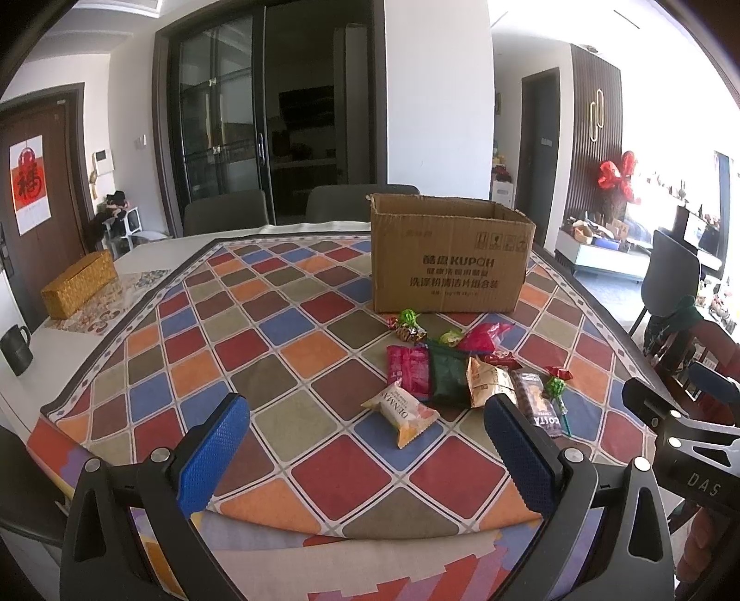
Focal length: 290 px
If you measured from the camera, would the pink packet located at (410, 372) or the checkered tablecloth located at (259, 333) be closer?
The pink packet is closer.

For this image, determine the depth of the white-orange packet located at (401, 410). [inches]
I'd estimate 9.8 inches.

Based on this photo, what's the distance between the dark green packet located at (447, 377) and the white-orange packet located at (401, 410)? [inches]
Looks like 2.8 inches.

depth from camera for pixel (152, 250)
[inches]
31.0 inches.

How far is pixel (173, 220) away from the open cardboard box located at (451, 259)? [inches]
They're about 79.3 inches apart.

